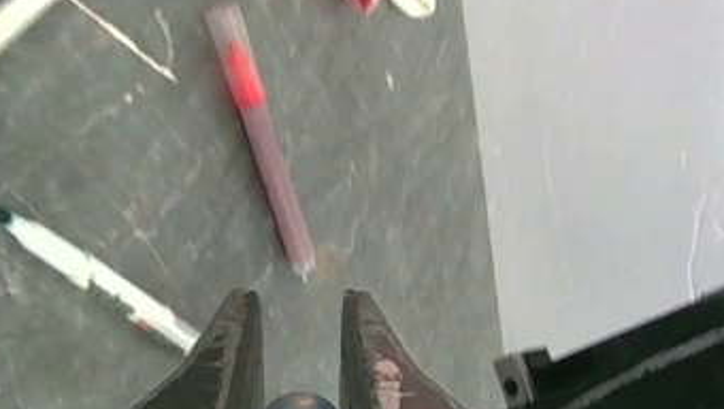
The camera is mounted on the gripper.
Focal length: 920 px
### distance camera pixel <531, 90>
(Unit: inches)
26.3 in

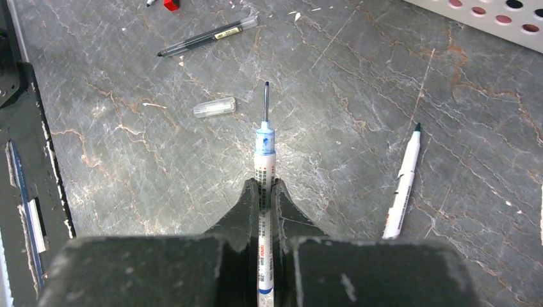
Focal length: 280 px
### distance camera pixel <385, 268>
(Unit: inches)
1.3 in

